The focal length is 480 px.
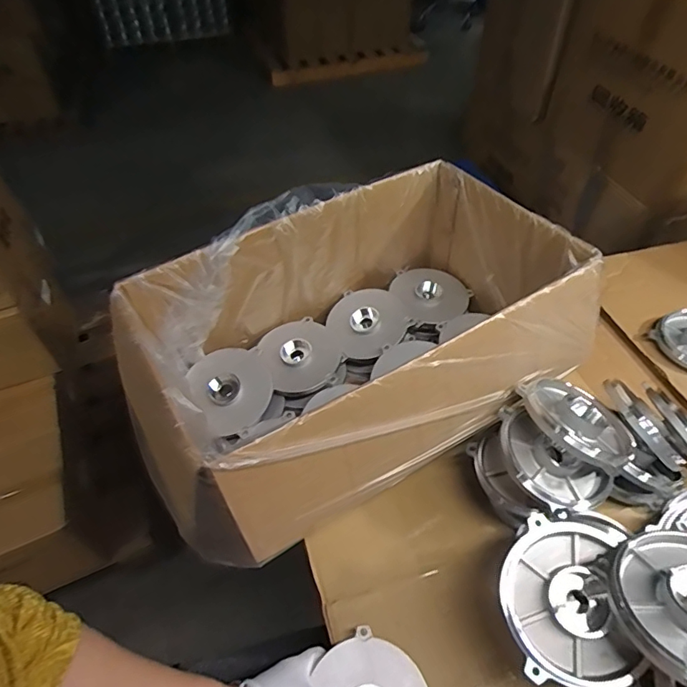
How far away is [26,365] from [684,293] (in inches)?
51.93

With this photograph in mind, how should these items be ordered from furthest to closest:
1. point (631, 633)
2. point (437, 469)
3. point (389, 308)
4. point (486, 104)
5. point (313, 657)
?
1. point (486, 104)
2. point (389, 308)
3. point (437, 469)
4. point (313, 657)
5. point (631, 633)

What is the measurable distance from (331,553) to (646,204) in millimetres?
1304

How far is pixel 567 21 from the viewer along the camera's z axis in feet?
4.65

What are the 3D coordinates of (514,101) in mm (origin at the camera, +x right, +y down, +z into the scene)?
(600, -849, 1690)

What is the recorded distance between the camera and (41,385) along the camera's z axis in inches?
44.71

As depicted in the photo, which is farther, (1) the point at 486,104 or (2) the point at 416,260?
(1) the point at 486,104

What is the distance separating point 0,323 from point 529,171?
1693mm

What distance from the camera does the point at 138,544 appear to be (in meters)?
1.11

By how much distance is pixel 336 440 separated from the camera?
399 mm

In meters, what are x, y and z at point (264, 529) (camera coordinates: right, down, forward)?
(-0.067, 0.158, 0.409)

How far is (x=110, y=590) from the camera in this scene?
1.15m

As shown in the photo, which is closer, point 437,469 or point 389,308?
point 437,469

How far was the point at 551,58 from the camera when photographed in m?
1.51

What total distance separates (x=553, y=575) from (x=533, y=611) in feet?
0.10

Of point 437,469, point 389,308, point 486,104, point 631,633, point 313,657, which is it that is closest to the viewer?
point 631,633

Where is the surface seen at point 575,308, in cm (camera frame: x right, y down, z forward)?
(23.9, -3.6, 49.7)

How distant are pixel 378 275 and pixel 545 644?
1.589ft

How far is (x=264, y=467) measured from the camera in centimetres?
37.8

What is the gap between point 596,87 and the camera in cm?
136.1

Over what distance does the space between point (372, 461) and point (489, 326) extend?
16.6 centimetres

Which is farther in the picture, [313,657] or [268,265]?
[268,265]

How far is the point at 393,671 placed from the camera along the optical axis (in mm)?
435
